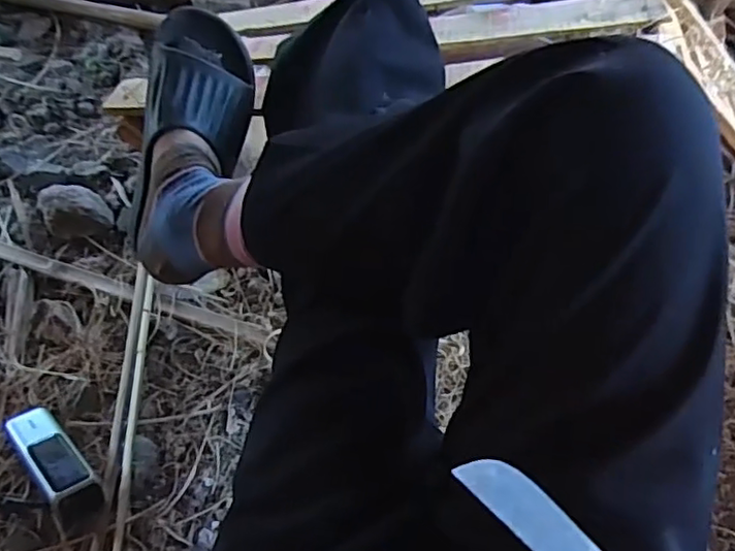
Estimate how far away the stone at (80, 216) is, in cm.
95.4
